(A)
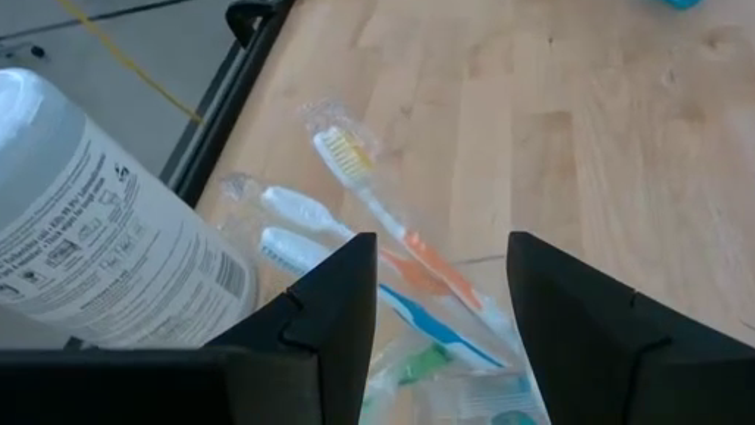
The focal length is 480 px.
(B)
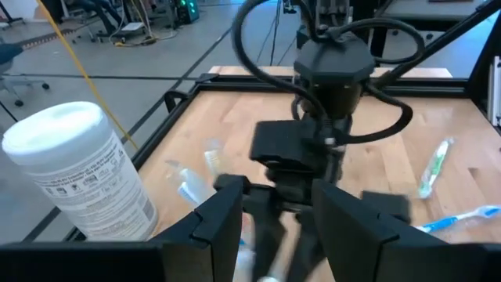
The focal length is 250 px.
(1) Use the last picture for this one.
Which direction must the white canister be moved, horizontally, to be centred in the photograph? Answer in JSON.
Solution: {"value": "right"}
